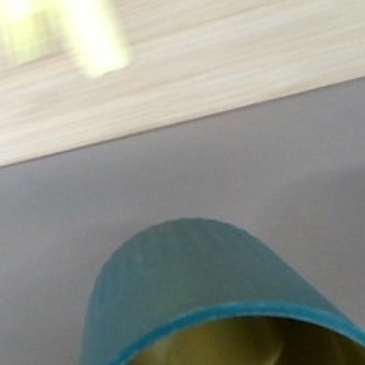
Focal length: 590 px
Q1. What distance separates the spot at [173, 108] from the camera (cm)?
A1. It's roughly 29.0 cm from the lens.

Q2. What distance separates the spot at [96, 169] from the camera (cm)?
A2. It's roughly 30.8 cm from the lens.

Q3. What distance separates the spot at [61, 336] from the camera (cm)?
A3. It's roughly 32.9 cm from the lens.

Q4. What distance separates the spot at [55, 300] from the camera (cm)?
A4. It's roughly 32.7 cm from the lens.

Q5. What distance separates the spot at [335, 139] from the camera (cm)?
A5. It's roughly 28.5 cm from the lens.

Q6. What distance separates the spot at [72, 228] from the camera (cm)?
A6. It's roughly 31.7 cm from the lens.

